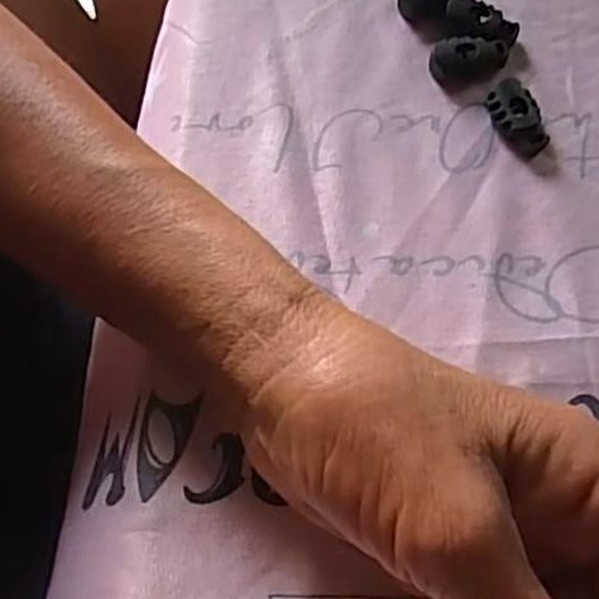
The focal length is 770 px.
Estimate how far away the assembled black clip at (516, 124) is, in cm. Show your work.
Endpoints: (498, 81), (536, 158)
Real span ~ 3.1 cm
Apparent span = sqrt((536 - 498)**2 + (158 - 81)**2) = 86 px
Distance = focal length * real span / apparent span = 770 * 3.1 / 86 = 27.8 cm
